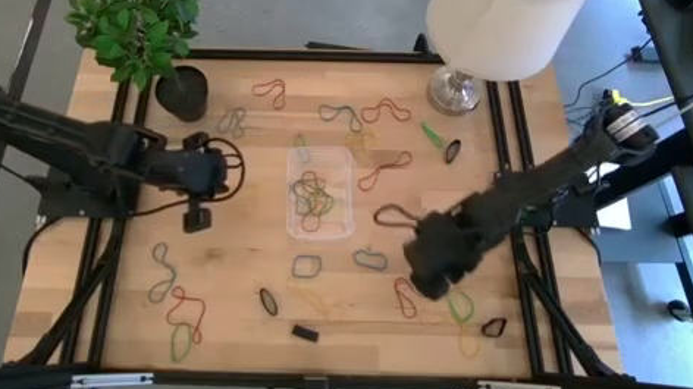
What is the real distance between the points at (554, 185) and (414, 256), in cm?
22.7
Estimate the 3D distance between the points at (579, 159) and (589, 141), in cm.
2.8
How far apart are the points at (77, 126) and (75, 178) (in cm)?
23.8
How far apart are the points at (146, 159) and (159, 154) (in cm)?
2.1
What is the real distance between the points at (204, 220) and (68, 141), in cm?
24.8
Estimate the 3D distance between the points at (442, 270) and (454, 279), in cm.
3.4
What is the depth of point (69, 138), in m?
0.693
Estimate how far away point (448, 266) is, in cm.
81.4
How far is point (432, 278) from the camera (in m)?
0.799
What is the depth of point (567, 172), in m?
0.649
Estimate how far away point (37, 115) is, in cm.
69.2
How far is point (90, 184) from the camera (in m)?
0.883
